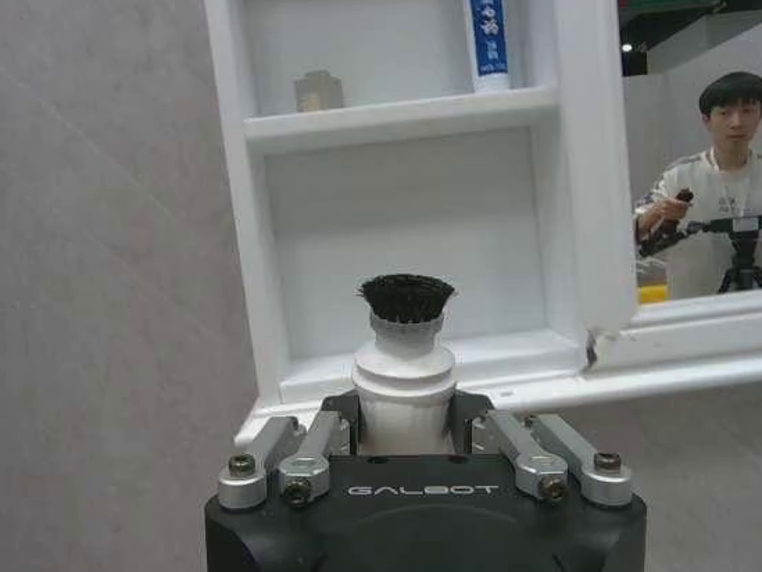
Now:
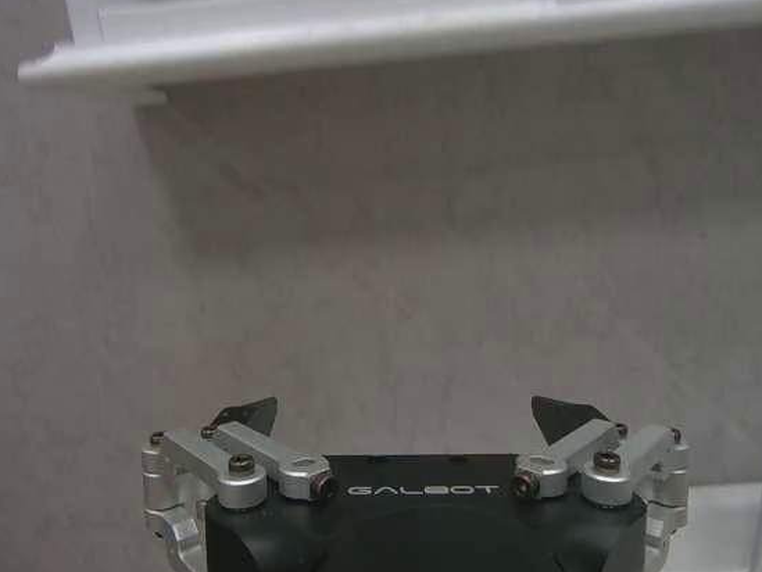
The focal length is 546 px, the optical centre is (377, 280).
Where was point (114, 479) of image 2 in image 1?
out of view
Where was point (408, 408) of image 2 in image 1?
out of view
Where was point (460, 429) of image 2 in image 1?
out of view
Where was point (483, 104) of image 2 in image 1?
hidden
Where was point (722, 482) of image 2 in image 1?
out of view
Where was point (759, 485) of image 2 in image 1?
out of view
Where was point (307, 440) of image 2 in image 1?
out of view
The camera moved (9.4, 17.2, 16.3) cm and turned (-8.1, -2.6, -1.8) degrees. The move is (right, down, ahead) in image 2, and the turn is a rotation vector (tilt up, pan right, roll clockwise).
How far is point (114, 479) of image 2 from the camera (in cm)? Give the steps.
In image 1: out of view, so can't triangulate
Depth: about 48.8 cm
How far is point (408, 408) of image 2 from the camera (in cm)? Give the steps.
In image 1: out of view, so can't triangulate
Depth: about 46.0 cm
